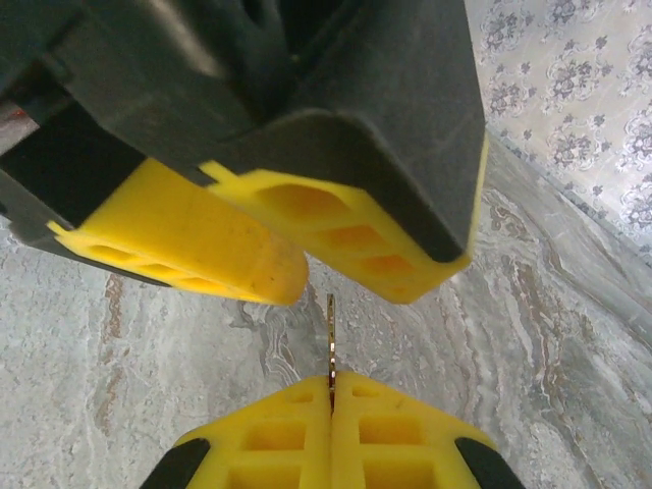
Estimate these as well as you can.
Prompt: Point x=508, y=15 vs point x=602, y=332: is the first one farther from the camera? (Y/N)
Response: Y.

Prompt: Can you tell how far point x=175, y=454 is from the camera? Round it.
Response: 0.06 m.

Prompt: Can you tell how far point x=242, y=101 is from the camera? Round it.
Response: 0.03 m.

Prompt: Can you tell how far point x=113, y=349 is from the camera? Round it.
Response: 0.23 m.

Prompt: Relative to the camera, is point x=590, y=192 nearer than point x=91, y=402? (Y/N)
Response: N.

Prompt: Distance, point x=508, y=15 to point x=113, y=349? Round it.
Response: 0.59 m.

